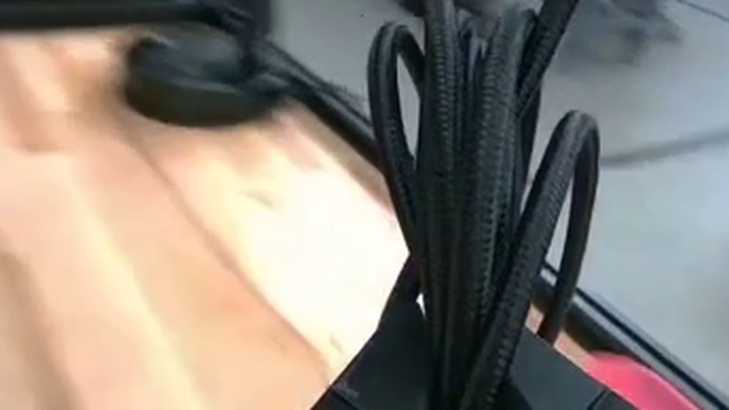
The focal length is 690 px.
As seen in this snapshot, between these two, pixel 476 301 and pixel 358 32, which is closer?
pixel 476 301

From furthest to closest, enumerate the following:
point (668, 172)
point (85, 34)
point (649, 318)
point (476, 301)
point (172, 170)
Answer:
point (668, 172), point (649, 318), point (85, 34), point (172, 170), point (476, 301)

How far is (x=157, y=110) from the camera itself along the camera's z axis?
487 millimetres

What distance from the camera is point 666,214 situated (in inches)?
88.01

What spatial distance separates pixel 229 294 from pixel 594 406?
29.3cm

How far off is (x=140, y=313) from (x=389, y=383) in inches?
10.80

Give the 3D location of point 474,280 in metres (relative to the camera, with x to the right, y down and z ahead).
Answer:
(0.013, 0.009, 0.079)

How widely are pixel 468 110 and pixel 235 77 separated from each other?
44.0 centimetres

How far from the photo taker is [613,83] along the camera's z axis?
3213 mm

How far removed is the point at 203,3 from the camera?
654mm

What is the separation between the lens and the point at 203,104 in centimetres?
48.5

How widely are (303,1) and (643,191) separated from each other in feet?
6.463

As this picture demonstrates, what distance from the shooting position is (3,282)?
1.086 feet

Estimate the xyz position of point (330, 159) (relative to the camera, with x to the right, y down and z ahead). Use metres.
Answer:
(-0.023, -0.031, 0.482)

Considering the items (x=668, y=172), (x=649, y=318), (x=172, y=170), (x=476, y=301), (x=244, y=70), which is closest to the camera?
(x=476, y=301)

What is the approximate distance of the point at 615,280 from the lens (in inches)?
74.59

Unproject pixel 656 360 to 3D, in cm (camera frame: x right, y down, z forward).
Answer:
(14.1, 7.5, 32.3)

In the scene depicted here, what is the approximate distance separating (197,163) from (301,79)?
13.0 cm

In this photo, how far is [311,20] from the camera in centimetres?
327.2

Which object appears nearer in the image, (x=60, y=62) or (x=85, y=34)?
(x=60, y=62)

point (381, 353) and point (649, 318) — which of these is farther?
point (649, 318)

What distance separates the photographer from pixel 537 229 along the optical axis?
0.081m

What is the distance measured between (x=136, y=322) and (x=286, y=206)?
0.130m
